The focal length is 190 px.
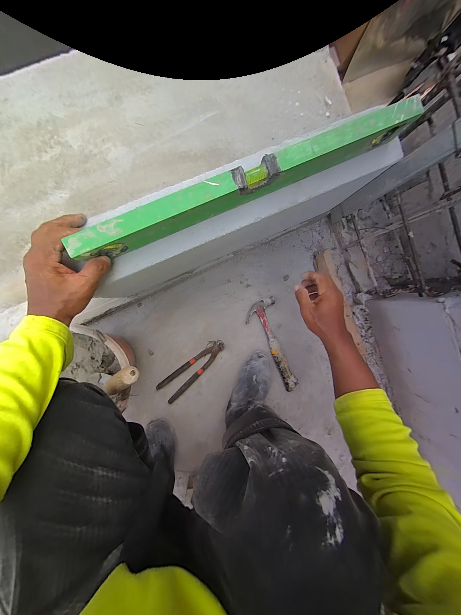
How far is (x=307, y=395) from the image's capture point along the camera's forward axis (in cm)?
59.5

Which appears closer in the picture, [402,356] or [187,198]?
[187,198]

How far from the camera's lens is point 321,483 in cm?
15.6

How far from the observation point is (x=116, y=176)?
19.84 inches

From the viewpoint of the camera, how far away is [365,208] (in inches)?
22.28

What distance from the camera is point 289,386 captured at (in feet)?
1.843

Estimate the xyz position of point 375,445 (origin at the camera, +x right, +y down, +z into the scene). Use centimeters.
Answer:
(20.5, 19.5, 27.5)

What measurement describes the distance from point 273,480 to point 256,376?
377 millimetres

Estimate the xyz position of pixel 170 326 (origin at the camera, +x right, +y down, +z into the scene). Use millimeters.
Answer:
(-170, 53, 550)

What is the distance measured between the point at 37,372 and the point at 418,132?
0.821 meters

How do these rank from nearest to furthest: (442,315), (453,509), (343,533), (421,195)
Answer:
(343,533)
(453,509)
(442,315)
(421,195)

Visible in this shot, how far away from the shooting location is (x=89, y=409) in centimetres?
26.2

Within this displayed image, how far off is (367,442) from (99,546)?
0.373 m

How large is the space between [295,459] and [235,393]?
36.7cm

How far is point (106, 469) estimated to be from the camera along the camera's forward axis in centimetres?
25.6

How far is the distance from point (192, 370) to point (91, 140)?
660 millimetres

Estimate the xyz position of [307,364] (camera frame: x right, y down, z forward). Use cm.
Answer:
(23.8, 17.6, 60.2)

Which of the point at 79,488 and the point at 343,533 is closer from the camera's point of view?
the point at 343,533

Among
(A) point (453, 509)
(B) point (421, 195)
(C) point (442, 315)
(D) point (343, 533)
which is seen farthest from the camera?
(B) point (421, 195)

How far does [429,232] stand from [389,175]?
0.817ft

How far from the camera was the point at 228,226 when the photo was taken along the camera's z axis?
31.3cm

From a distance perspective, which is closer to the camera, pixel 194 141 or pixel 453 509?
pixel 453 509

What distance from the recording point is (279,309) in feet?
1.895
